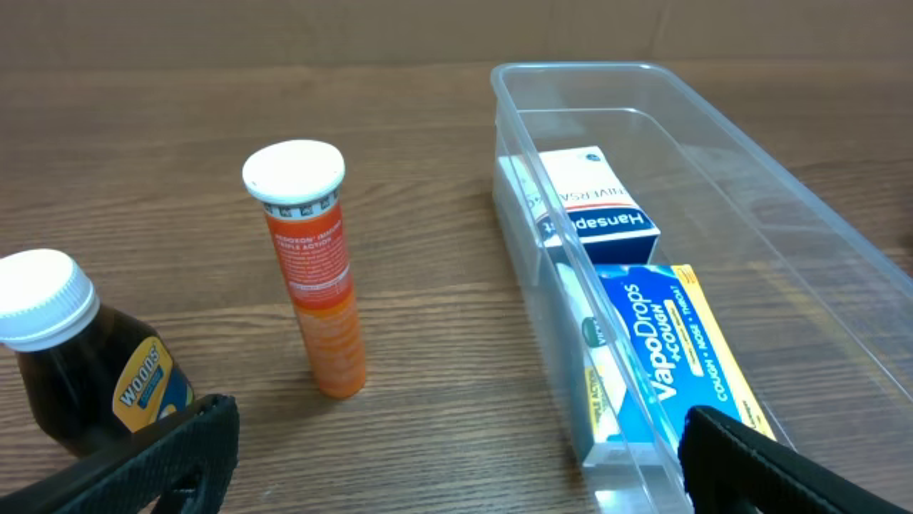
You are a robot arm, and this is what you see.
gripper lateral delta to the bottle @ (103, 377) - 5.1 in to the left
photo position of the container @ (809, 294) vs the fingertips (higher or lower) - Higher
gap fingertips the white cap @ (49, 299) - 5.5 in
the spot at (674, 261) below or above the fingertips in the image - Above
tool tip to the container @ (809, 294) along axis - 5.2 in
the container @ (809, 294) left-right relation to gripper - Right
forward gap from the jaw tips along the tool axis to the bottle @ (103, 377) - 2.4 in
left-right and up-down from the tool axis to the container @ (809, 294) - 7.1 in to the right and 1.9 in down
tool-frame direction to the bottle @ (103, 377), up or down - Down
